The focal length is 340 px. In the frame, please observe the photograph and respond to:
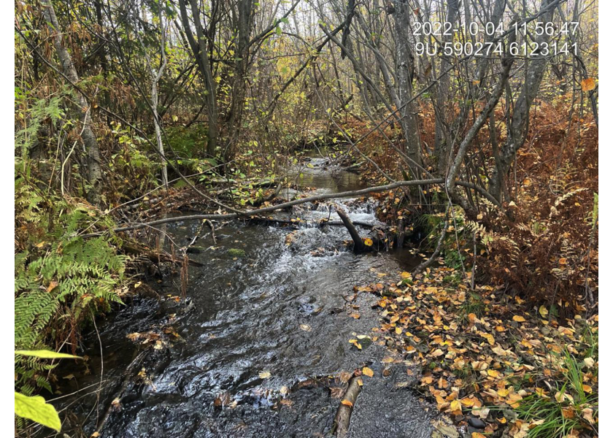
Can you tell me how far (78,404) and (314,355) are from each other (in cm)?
238

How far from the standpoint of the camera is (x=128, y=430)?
306cm

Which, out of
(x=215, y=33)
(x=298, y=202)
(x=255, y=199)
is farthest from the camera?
(x=215, y=33)

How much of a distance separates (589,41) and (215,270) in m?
13.3

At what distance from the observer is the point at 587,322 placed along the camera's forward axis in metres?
3.38

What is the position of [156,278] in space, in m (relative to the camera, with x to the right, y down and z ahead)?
(-2.40, 0.95, 5.51)

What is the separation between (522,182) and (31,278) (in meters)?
5.91

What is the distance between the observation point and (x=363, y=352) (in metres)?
3.99

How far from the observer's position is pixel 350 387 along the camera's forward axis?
3.46m

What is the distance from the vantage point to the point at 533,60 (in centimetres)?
455

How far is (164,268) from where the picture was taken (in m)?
5.63

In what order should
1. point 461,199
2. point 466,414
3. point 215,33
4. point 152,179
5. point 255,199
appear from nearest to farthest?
point 466,414 → point 461,199 → point 152,179 → point 255,199 → point 215,33

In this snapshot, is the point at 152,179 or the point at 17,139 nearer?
the point at 17,139

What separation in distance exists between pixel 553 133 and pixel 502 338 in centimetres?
502

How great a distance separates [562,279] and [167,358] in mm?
4463

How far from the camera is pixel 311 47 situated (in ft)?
26.5

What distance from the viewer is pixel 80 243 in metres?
3.45

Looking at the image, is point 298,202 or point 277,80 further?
point 277,80

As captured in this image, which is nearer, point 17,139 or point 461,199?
point 17,139

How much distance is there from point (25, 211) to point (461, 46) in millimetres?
5812

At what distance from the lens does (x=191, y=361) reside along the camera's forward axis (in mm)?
3885

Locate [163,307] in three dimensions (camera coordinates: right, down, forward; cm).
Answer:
(-201, 124, 483)

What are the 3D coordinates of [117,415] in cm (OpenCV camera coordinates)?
(-175, 181, 318)
